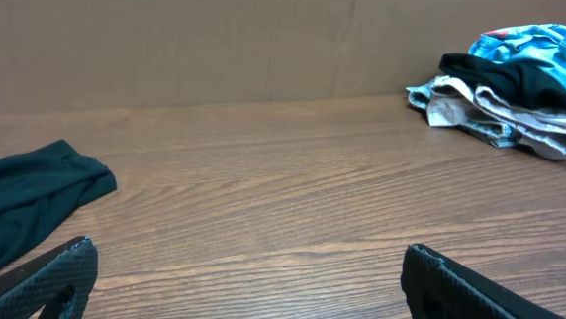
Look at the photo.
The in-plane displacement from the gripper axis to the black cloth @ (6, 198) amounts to 10.0 inches left and 4.9 inches down.
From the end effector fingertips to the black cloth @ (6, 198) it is 13.5 inches.
